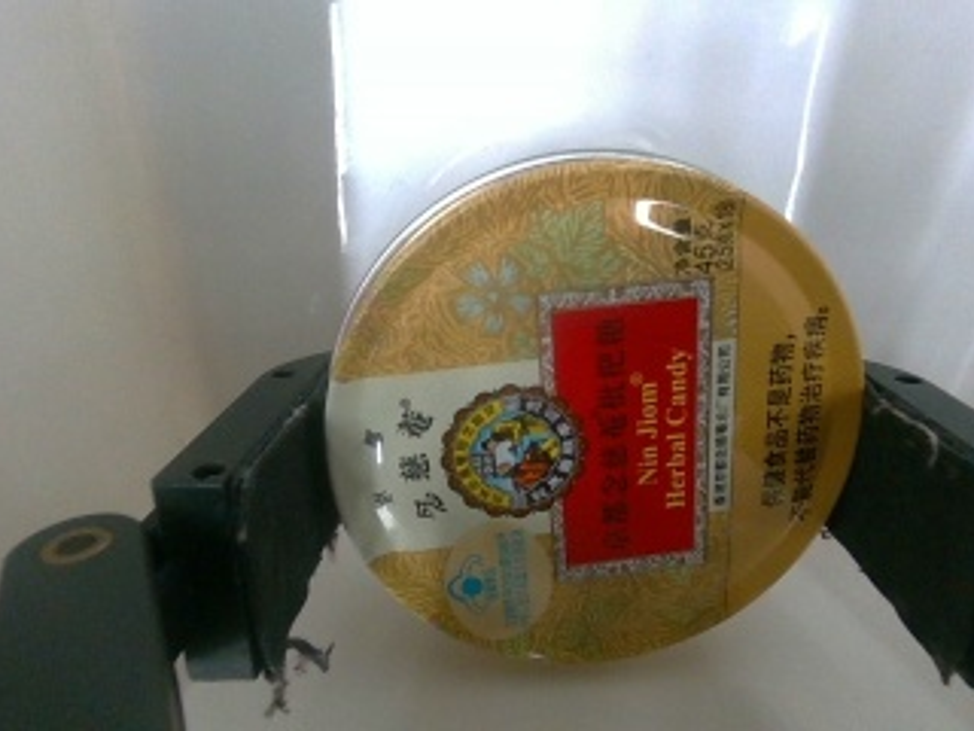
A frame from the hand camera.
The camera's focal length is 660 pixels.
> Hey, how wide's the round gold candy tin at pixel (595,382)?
67mm.
